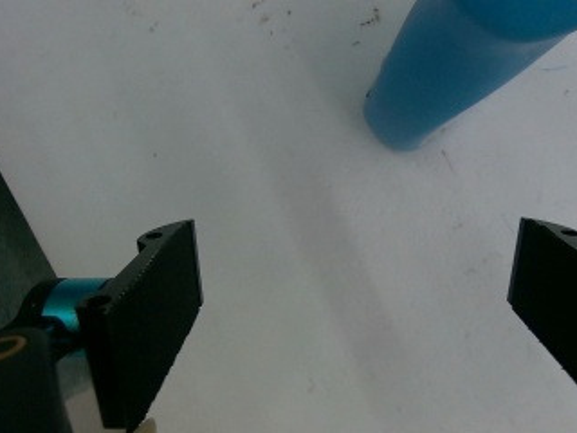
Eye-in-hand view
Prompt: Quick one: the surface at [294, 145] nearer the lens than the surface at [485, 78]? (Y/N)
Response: N

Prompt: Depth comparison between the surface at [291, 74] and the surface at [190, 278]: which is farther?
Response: surface at [291, 74]

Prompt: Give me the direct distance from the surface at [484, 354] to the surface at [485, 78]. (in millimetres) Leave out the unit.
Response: 173

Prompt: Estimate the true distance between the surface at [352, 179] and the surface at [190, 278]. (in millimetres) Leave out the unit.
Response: 151

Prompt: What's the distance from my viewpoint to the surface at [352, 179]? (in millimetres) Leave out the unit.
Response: 231

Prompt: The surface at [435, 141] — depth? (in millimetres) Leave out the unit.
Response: 229

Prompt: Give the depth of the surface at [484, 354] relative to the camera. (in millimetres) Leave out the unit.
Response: 223

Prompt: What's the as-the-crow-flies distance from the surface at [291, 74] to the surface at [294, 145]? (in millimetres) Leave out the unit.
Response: 43

